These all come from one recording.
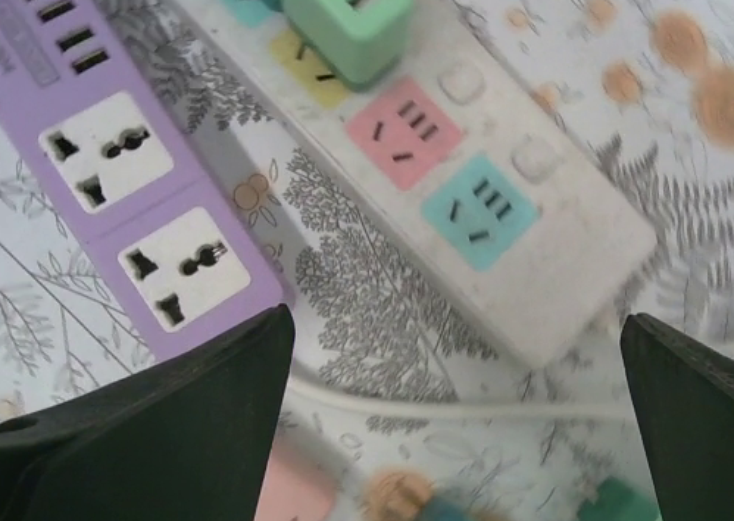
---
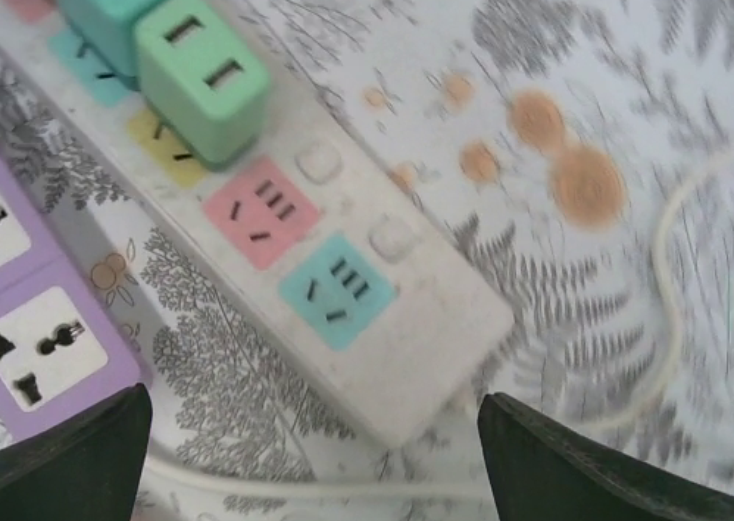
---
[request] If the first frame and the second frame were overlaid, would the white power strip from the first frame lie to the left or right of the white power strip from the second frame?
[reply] Right
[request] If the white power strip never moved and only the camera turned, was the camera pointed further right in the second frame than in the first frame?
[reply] Yes
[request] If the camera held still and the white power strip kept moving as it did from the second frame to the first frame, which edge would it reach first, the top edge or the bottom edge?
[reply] The top edge
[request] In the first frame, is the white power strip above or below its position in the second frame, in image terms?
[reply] Above
